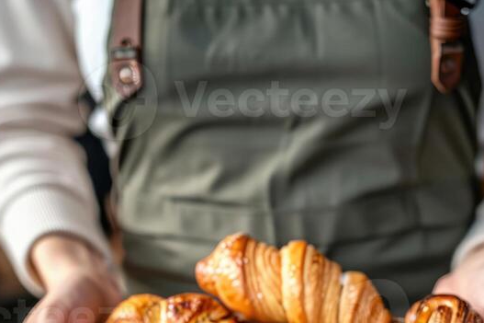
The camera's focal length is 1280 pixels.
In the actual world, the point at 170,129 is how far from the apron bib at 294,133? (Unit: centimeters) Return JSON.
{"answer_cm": 11.1}
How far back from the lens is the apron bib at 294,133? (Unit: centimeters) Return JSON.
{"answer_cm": 113.6}
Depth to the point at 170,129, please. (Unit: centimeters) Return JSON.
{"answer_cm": 114.3}
